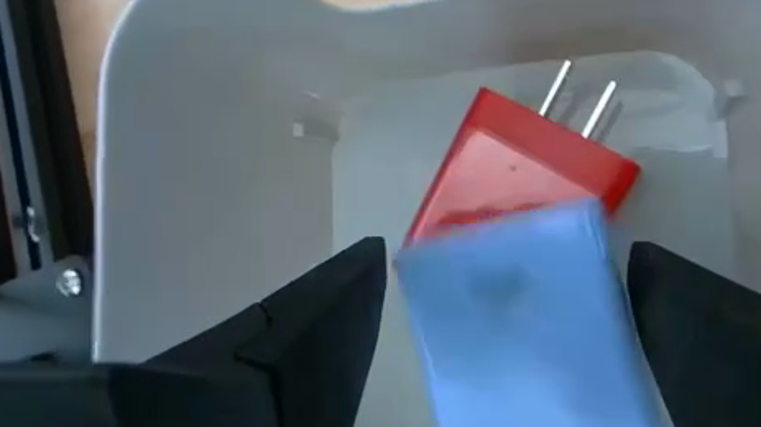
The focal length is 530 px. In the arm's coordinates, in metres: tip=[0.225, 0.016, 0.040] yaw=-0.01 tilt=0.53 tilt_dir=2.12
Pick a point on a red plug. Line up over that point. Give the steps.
Red plug: at (521, 165)
Where the gripper would land: (504, 261)
Offset right in the picture ≈ 0.001 m
Offset up in the picture ≈ 0.022 m
Picture right, in the arm's axes = (cos(yaw), sin(yaw)) = (cos(-0.01), sin(-0.01)) = (1.000, -0.010)
Picture up, in the arm's axes = (-sin(yaw), cos(yaw)) = (0.010, 1.000)
Move = offset right × picture right + offset up × picture up = 0.001 × (1.000, -0.010) + 0.022 × (0.010, 1.000) = (0.001, 0.022) m
Target = tip + move = (0.225, 0.016) + (0.001, 0.022) = (0.226, 0.038) m
Length of the move = √(0.001² + 0.022²) = 0.022 m
Lined up already (within 0.02 m)? 0.022 ≥ 0.02, so no
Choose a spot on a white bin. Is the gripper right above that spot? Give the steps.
White bin: at (283, 101)
Where the gripper would land: (504, 261)
Offset right in the picture ≈ -0.071 m
Offset up in the picture ≈ 0.044 m
Picture right, in the arm's axes = (cos(yaw), sin(yaw)) = (cos(-0.01), sin(-0.01)) = (1.000, -0.010)
Picture up, in the arm's axes = (-sin(yaw), cos(yaw)) = (0.010, 1.000)
Move = offset right × picture right + offset up × picture up = -0.071 × (1.000, -0.010) + 0.044 × (0.010, 1.000) = (-0.071, 0.045) m
Target = tip + move = (0.225, 0.016) + (-0.071, 0.045) = (0.154, 0.061) m
Length of the move = √((-0.071)² + 0.045²) = 0.084 m
Lined up (within 0.02 m)? 0.084 ≥ 0.02, so no
